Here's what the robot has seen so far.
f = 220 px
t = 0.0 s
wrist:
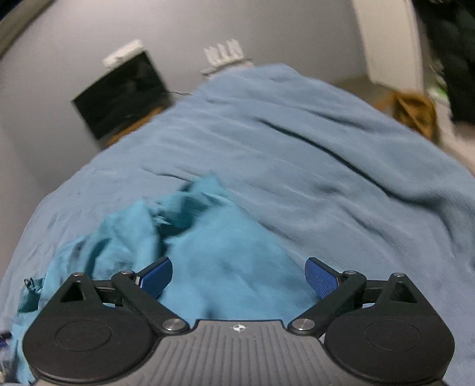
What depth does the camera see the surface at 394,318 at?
0.05 m
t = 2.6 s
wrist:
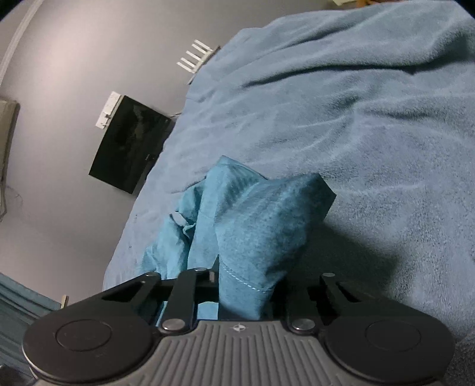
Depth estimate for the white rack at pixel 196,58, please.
1.48 m
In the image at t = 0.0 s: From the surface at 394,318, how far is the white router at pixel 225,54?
1.95 m
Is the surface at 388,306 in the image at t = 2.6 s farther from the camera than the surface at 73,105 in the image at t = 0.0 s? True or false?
False
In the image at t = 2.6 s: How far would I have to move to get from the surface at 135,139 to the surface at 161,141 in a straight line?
0.22 m
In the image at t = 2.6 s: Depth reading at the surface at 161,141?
1.65 m
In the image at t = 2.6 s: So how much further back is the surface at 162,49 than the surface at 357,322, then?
1.32 m
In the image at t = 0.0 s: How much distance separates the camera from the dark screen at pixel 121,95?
1.38 m
